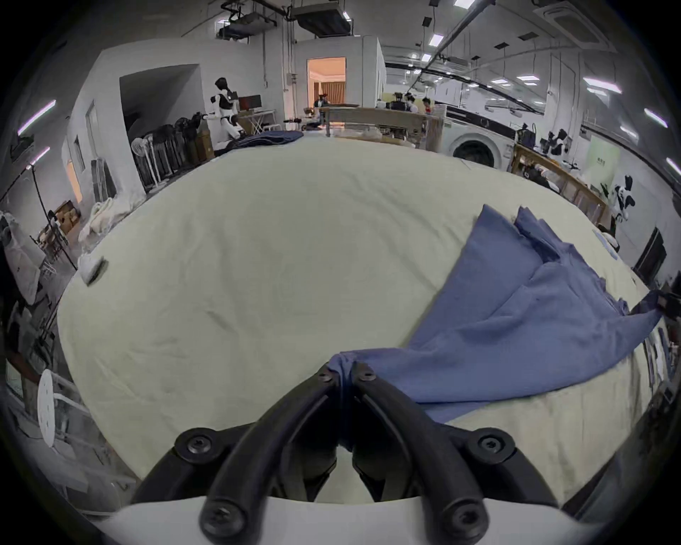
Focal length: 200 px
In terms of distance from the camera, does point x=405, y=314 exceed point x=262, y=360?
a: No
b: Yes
b
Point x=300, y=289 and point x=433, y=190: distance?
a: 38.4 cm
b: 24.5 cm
a
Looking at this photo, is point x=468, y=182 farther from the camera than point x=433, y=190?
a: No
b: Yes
b
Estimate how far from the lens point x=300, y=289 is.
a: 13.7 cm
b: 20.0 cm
b
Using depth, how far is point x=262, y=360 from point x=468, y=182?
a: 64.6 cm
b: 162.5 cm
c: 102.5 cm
a
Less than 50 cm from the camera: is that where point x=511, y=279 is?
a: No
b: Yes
b
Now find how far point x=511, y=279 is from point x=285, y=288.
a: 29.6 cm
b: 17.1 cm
a
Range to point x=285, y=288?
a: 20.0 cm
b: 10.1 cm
a
